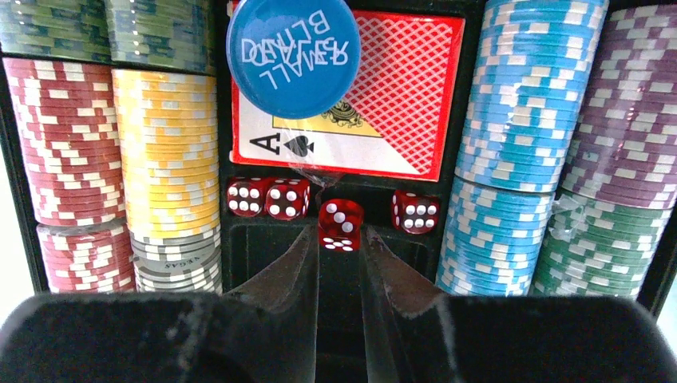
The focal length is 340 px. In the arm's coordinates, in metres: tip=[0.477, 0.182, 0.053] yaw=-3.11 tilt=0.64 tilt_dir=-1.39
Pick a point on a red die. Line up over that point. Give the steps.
Red die: at (342, 213)
Where the gripper would land: (340, 230)
Gap right in the image ≈ 0.000 m
Gap up in the image ≈ 0.008 m
Image right, in the arm's axes = (cos(yaw), sin(yaw)) = (cos(-3.11), sin(-3.11)) = (-1.000, -0.032)
Image up, in the arm's axes = (-sin(yaw), cos(yaw)) = (0.032, -1.000)
Move = gap right × image right + gap up × image up = 0.000 × (-1.000, -0.032) + 0.008 × (0.032, -1.000) = (0.000, -0.008) m
Goal = tip + move = (0.477, 0.182) + (0.000, -0.008) = (0.477, 0.174) m
Distance to move = √(0.000² + (-0.008)²) = 0.008 m
Lined up before the move (within 0.02 m)? 0.008 < 0.02, so yes
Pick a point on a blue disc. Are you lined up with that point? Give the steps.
Blue disc: at (292, 39)
Where the gripper would land: (340, 230)
Gap right in the image ≈ -0.017 m
Gap up in the image ≈ 0.078 m
Image right, in the arm's axes = (cos(yaw), sin(yaw)) = (cos(-3.11), sin(-3.11)) = (-1.000, -0.032)
Image up, in the arm's axes = (-sin(yaw), cos(yaw)) = (0.032, -1.000)
Move = gap right × image right + gap up × image up = -0.017 × (-1.000, -0.032) + 0.078 × (0.032, -1.000) = (0.019, -0.077) m
Goal = tip + move = (0.477, 0.182) + (0.019, -0.077) = (0.496, 0.105) m
Distance to move = √(0.019² + (-0.077)²) = 0.079 m
Lined up (within 0.02 m)? 0.079 ≥ 0.02, so no
